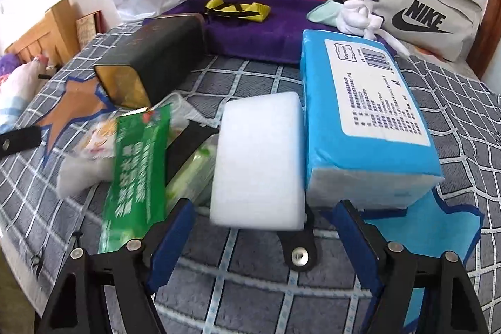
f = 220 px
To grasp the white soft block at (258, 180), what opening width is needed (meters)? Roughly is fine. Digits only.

0.05

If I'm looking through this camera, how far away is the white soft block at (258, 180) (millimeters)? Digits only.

111

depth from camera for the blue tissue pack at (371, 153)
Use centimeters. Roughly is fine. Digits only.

10

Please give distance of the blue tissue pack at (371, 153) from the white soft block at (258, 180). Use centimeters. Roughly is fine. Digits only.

6

